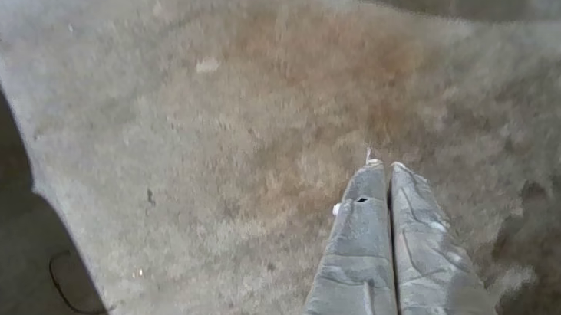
Q1. i need the depth for pixel x=421, y=87
Answer in a sentence.
A1. Pixel x=421, y=87 is at a depth of 0.589 m.

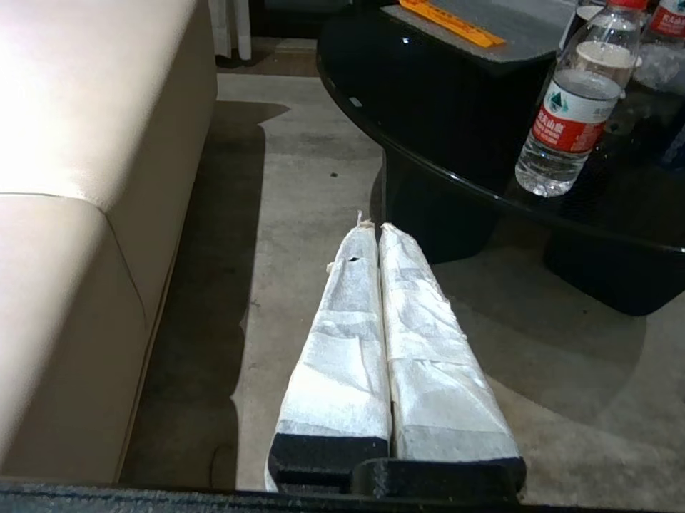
Q2. i need the depth for the sofa at x=17, y=214
Answer in a sentence.
A2. The sofa at x=17, y=214 is at a depth of 0.444 m.

